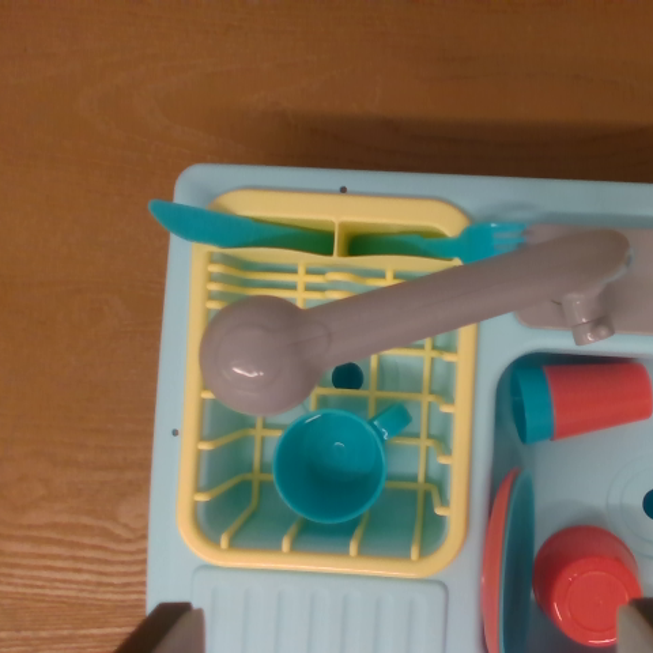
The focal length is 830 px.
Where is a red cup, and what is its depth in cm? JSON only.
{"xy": [587, 578], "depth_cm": 42.1}
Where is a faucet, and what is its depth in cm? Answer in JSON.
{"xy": [268, 347], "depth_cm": 20.9}
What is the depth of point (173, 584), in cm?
40.1
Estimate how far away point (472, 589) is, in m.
0.400
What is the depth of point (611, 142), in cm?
50.3
